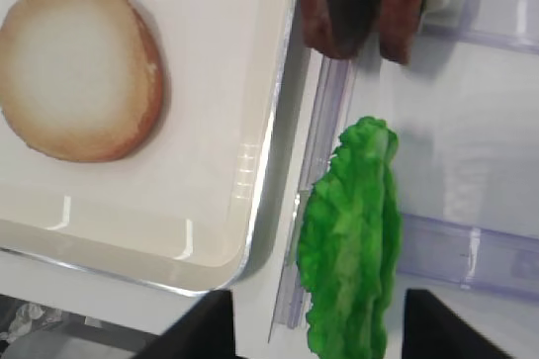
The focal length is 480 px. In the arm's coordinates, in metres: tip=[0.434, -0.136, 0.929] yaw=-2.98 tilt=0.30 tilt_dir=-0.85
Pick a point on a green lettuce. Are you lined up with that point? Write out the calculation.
Green lettuce: at (348, 257)
Where the gripper would land: (342, 268)
Gap right in the image ≈ 0.001 m
Gap up in the image ≈ 0.003 m
Image right, in the arm's axes = (cos(yaw), sin(yaw)) = (cos(-2.98), sin(-2.98)) = (-0.987, -0.161)
Image up, in the arm's axes = (-sin(yaw), cos(yaw)) = (0.161, -0.987)
Move = gap right × image right + gap up × image up = 0.001 × (-0.987, -0.161) + 0.003 × (0.161, -0.987) = (-0.001, -0.003) m
Target = tip + move = (0.434, -0.136) + (-0.001, -0.003) = (0.433, -0.139) m
Length of the move = √((-0.001)² + (-0.003)²) = 0.003 m
Lined up (within 0.02 m)? 0.003 < 0.02, so yes
